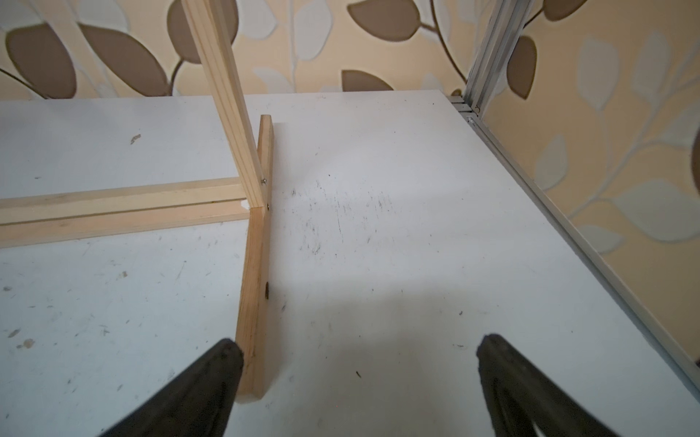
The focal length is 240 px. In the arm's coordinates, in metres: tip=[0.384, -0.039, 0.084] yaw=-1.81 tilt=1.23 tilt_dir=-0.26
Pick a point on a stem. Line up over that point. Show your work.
Stem: pixel (438, 32)
Going straight down, the gripper lands at: (351, 393)
Gap right in the picture ~ 0.118 m
Gap up in the picture ~ 0.398 m
Picture right, in the arm's axes = (cos(yaw), sin(yaw)) = (cos(-1.81), sin(-1.81)) = (-0.237, -0.972)
Picture up, in the arm's axes = (-sin(yaw), cos(yaw)) = (0.972, -0.237)
Move = gap right * picture right + gap up * picture up = 0.118 * (-0.237, -0.972) + 0.398 * (0.972, -0.237) = (0.359, -0.209) m
New position = tip + move = (0.384, -0.039) + (0.359, -0.209) = (0.743, -0.248) m
Length of the move = sqrt(0.359**2 + (-0.209)**2) = 0.415 m
Already lined up (within 0.02 m)? 0.415 >= 0.02, so no
